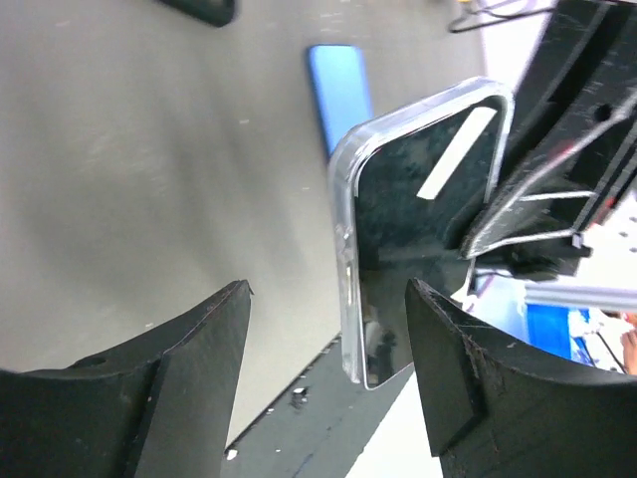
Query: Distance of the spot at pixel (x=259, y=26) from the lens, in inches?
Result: 10.6 in
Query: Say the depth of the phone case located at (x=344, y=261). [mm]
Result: 135 mm
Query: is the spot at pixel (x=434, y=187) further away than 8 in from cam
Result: no
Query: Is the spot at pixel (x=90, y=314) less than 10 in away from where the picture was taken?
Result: yes
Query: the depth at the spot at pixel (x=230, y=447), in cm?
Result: 25.3 cm
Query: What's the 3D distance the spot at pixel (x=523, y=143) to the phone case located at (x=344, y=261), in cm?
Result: 10.3 cm
